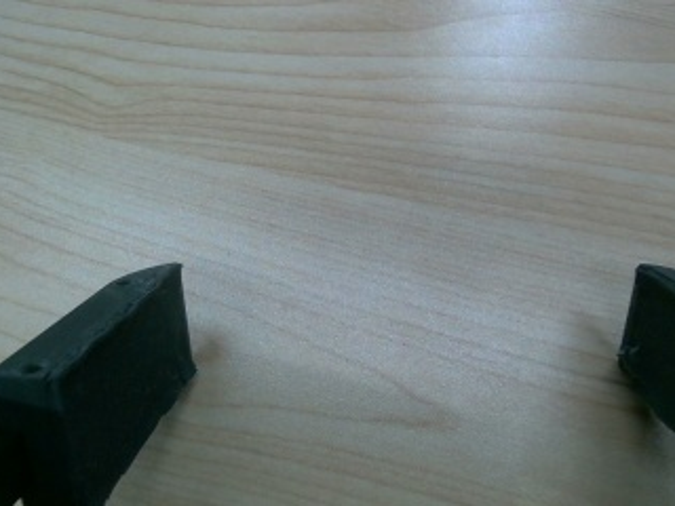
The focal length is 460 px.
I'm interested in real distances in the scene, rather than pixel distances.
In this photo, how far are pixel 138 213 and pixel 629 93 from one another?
0.141 m

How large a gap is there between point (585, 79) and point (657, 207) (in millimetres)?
46

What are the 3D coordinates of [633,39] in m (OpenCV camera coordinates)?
(0.094, -0.068, 0.138)

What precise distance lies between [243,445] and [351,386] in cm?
2.4

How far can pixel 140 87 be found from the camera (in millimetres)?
139

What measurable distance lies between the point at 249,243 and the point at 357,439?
5.2 centimetres

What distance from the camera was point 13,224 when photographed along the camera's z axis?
120 millimetres

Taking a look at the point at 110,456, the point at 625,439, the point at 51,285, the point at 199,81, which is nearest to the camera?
the point at 110,456

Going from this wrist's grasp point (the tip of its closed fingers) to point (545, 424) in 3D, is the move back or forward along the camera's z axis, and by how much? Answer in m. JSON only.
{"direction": "back", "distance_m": 0.022}

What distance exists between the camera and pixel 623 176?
116mm

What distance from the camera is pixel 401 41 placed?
0.143 metres

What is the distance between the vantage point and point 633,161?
4.64 inches

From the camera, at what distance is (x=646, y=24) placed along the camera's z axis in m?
0.141

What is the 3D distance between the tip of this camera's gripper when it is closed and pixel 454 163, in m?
0.035

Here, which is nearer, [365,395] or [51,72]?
[365,395]

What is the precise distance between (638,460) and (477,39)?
12.3 cm

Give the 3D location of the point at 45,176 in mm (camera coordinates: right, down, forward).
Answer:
(-77, -20, 126)

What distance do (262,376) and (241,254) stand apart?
30 mm

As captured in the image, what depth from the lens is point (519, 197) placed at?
0.115m

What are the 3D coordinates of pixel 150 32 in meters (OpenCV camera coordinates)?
(-0.060, -0.071, 0.150)

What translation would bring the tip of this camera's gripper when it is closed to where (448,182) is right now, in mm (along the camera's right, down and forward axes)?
(13, -25, 6)

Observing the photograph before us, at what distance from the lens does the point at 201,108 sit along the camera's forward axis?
0.134m

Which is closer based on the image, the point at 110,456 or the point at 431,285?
the point at 110,456

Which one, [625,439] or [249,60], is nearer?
[625,439]

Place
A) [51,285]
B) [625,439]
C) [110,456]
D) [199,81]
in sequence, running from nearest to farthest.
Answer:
[110,456] → [625,439] → [51,285] → [199,81]

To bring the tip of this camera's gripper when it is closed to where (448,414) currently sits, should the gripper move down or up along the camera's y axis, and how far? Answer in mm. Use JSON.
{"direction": "down", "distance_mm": 26}

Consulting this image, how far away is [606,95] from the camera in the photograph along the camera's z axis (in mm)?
128
